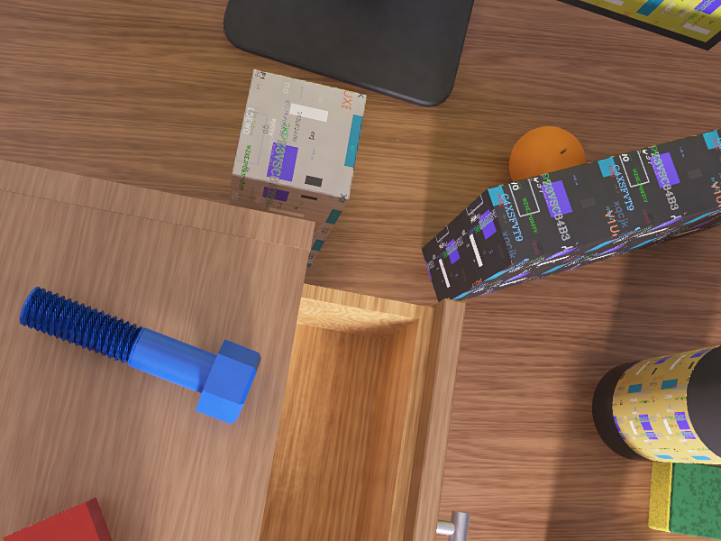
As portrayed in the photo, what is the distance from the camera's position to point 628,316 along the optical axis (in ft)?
2.555

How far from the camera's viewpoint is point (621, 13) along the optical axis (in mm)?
706

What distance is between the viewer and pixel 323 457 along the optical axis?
1.802ft

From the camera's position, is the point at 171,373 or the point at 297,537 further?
the point at 297,537

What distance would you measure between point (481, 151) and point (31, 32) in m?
0.415

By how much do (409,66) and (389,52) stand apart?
0.022 metres

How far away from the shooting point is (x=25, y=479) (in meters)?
0.389

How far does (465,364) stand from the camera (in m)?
0.742

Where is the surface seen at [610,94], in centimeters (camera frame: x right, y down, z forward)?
(24.5, -17.2, 82.2)

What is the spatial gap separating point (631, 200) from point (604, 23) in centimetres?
31.8

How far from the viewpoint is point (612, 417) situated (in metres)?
0.717

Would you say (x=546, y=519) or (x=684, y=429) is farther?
(x=546, y=519)

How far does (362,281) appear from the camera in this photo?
0.741 meters

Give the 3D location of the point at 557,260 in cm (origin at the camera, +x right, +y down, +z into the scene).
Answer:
(15.0, -0.8, 64.1)

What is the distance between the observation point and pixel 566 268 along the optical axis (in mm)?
748

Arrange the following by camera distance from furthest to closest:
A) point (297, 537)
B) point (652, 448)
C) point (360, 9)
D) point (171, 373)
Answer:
point (360, 9), point (652, 448), point (297, 537), point (171, 373)

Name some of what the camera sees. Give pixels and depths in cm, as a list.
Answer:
- box [297,151]: 52.9 cm
- bolt [150,352]: 38.5 cm

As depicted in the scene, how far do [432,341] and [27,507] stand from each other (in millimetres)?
222
